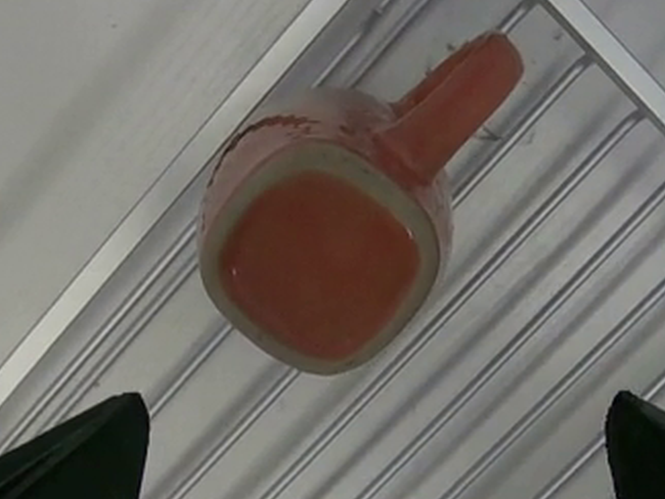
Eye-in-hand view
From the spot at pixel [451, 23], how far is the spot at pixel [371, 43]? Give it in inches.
1.1 inches
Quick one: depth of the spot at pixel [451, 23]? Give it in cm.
28.3 centimetres
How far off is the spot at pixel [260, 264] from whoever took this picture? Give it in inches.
6.4 inches
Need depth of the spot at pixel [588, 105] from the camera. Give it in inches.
11.3 inches
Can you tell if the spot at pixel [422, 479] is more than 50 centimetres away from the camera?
nope
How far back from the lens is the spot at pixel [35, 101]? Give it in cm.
29.0 centimetres
